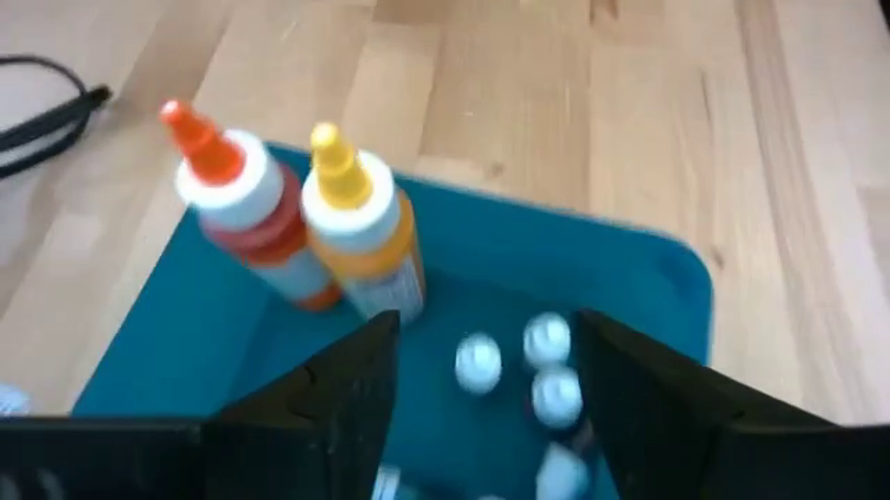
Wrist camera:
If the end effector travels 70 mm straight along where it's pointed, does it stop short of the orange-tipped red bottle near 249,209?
no
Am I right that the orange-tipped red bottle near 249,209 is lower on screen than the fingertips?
No.
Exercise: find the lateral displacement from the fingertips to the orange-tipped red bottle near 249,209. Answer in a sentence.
The lateral move that lines the hand up with the orange-tipped red bottle near 249,209 is 0.070 m to the left.
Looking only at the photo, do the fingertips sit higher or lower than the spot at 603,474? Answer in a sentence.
The fingertips are higher in the photo.
